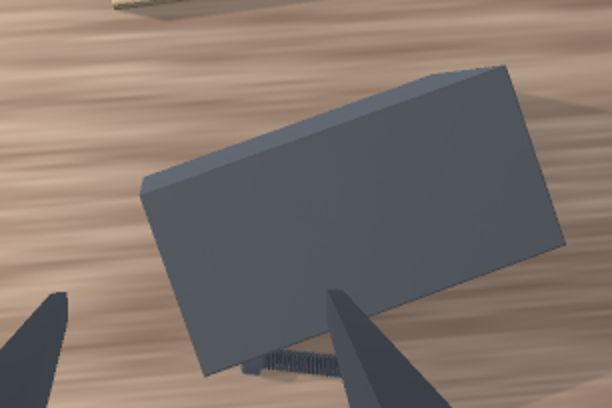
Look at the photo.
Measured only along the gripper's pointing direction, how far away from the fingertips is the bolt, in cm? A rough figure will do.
Approx. 15 centimetres.
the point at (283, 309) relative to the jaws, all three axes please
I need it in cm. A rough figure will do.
The point at (283, 309) is 2 centimetres to the right, 5 centimetres down and 10 centimetres forward.
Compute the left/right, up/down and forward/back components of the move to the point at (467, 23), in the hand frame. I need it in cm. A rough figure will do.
10 centimetres to the right, 2 centimetres up and 19 centimetres forward in the hand's frame.
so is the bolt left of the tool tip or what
No.
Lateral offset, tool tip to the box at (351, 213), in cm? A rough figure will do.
For the box at (351, 213): 4 centimetres to the right.
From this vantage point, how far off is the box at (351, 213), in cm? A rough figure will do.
It's about 25 centimetres away.
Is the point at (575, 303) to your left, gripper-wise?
No.
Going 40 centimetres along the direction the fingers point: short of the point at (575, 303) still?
No.
